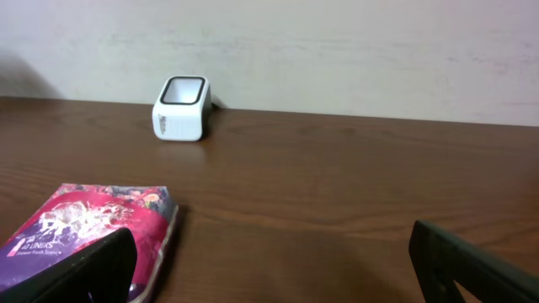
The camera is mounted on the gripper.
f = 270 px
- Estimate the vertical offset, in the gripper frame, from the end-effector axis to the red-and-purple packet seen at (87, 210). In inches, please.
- down by 3.4 in
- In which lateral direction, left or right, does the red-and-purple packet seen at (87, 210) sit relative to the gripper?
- left
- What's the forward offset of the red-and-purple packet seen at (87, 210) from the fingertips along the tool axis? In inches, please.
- roughly 5.3 in
